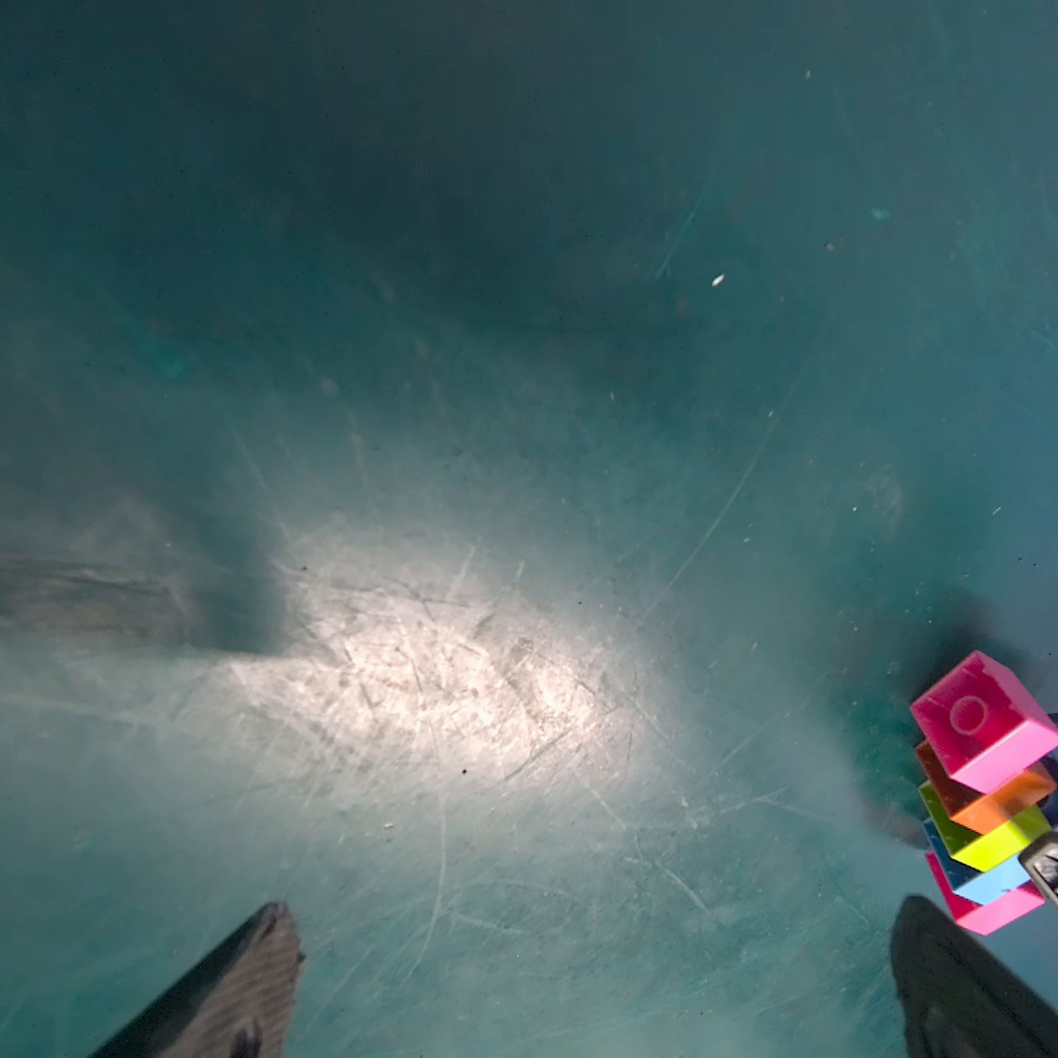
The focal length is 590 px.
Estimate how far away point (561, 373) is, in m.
0.121
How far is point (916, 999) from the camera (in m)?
0.083
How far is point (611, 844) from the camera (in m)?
0.187
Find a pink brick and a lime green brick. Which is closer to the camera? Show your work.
Pink brick: at (990, 733), depth ≈ 19.6 cm
Lime green brick: at (979, 850), depth ≈ 21.6 cm
Depths: 19.6 < 21.6
Closer to the camera: pink brick
